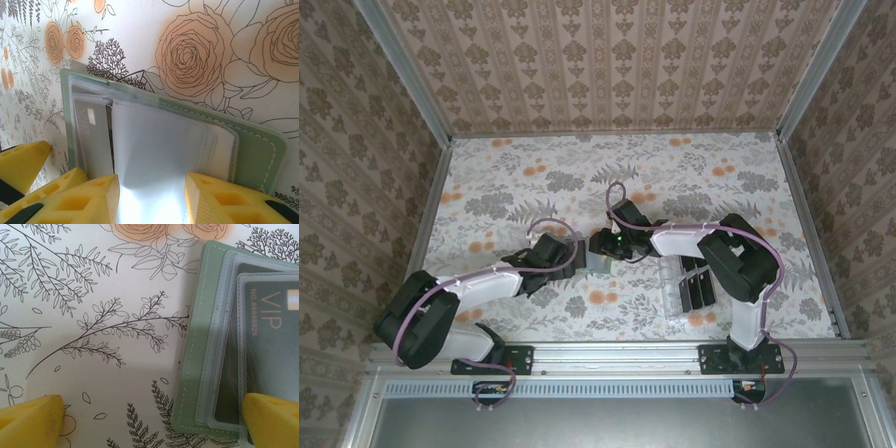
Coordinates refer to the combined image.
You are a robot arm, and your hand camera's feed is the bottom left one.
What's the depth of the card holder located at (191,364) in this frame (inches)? 3.8 inches
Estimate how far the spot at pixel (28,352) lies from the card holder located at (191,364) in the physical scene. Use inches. 3.5 inches
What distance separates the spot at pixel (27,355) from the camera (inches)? 3.8 inches
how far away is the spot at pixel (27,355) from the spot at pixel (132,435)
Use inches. 2.8 inches
